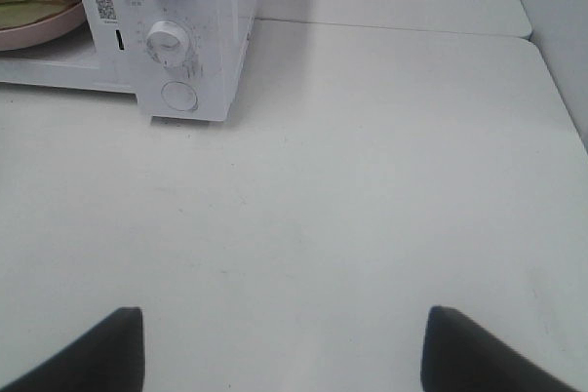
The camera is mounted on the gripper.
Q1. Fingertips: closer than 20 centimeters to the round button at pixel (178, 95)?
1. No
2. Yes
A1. 1

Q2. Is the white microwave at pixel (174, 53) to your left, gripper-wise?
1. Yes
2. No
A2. 1

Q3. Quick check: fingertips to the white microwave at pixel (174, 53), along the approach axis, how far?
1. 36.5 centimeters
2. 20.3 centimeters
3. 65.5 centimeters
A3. 1

